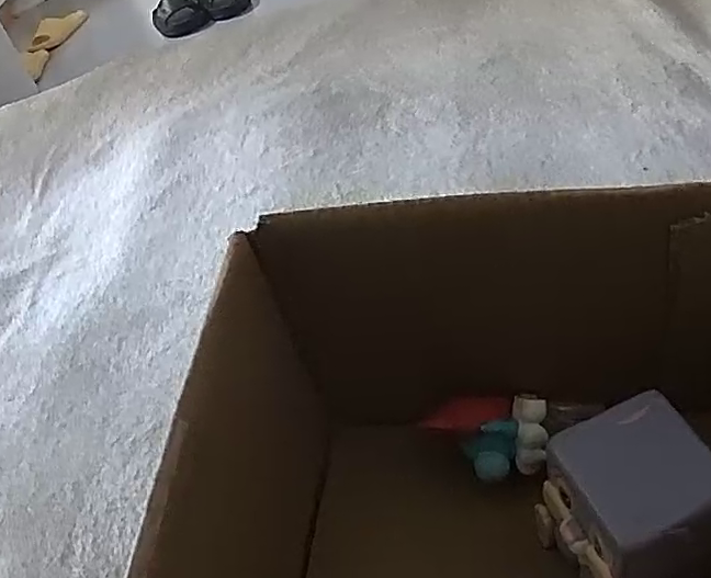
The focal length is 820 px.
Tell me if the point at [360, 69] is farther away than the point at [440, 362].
Yes.

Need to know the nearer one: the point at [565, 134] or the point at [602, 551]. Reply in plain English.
When the point at [565, 134] and the point at [602, 551] are compared by distance to the camera, the closer is the point at [602, 551].

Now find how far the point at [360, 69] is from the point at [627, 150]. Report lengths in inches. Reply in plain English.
Measured point to point, the point at [627, 150] and the point at [360, 69] are 8.5 in apart.

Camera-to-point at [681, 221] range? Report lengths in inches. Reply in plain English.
The point at [681, 221] appears at a camera distance of 8.2 in.

